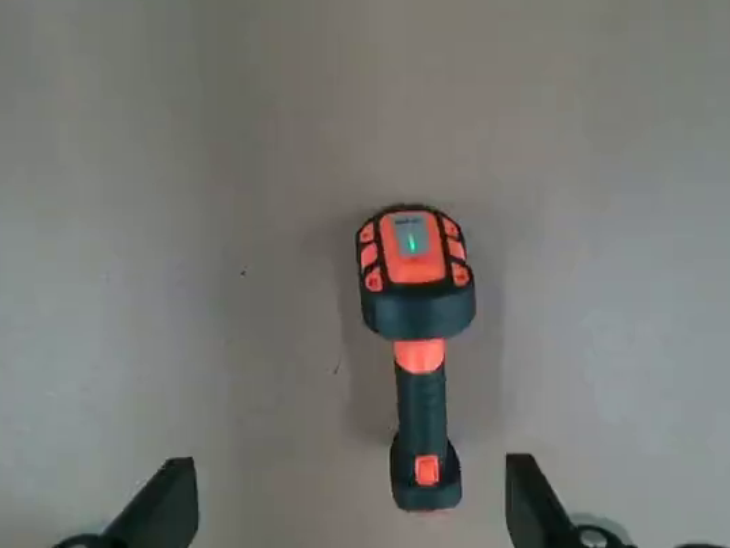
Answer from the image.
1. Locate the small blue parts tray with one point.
no small blue parts tray in view
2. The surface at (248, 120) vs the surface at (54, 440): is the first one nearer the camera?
yes
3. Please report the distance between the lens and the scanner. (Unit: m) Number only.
0.309
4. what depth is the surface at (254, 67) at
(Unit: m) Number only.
0.347
